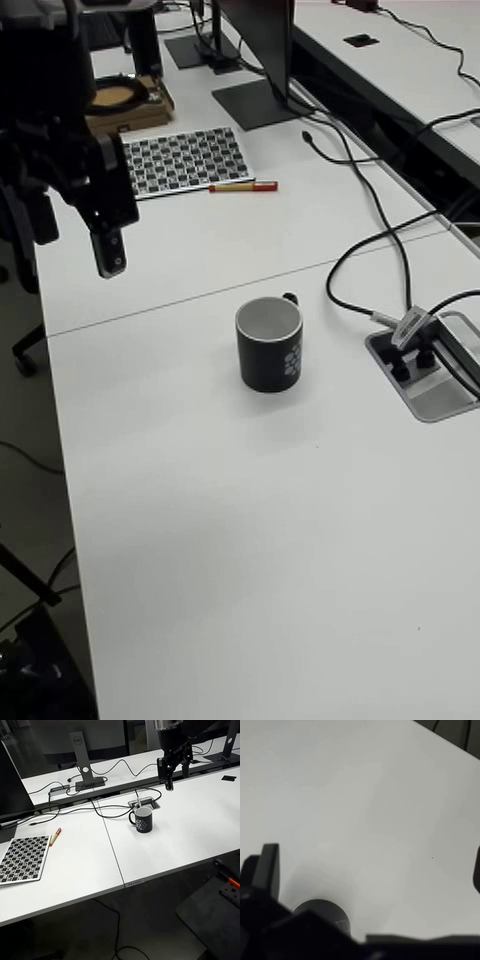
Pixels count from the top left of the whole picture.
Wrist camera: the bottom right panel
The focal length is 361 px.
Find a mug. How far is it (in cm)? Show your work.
Position in the image: (330, 911)
Endpoints: (302, 903), (349, 922)
Size in the image = √((349 - 302)² + (922 - 903)²) = 51 px
Physical size ≈ 6.5 cm
Depth = focal length · physical size / size in the image = 361 · 6.5 / 51 = 46.0 cm
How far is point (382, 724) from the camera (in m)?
0.424
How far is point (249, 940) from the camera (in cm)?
11.3
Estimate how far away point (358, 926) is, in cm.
47.5
